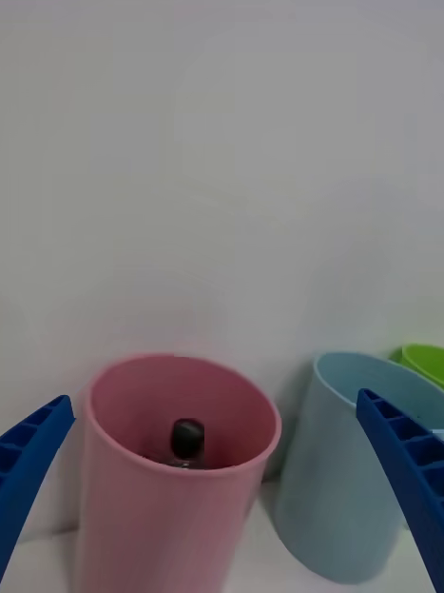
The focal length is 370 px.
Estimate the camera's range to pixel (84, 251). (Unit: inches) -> 12.6 in
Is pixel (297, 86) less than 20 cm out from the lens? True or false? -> false
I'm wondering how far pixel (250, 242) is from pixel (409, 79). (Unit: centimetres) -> 25.6 cm
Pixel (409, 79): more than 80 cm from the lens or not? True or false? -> false
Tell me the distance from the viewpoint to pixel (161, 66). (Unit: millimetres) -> 300 mm
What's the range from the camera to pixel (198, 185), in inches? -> 13.5 in
